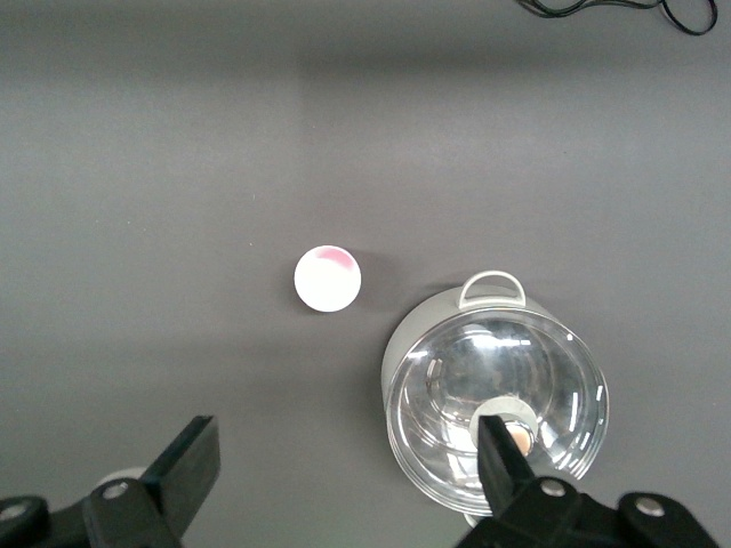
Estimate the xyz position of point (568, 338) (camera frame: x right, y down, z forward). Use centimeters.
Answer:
(21.4, 6.7, 47.2)

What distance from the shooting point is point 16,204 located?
0.581m

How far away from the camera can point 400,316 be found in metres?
0.598

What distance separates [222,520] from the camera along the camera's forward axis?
25.58 inches

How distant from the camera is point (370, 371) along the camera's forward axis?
2.003 ft

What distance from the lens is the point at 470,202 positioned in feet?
1.877

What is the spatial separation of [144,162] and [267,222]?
0.177 m

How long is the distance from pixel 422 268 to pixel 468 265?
62 millimetres

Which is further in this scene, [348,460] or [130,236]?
[348,460]

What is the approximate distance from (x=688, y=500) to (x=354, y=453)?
48.7cm

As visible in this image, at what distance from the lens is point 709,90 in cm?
54.6

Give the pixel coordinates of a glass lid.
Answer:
(497,394)

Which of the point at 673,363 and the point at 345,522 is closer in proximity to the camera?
the point at 673,363

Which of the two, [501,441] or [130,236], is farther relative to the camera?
[130,236]

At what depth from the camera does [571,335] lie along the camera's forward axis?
18.37 inches

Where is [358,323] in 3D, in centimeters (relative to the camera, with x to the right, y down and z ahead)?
(-1.4, 6.5, 60.0)

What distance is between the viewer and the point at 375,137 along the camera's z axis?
56.1 cm

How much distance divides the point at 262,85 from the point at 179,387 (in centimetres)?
42.3
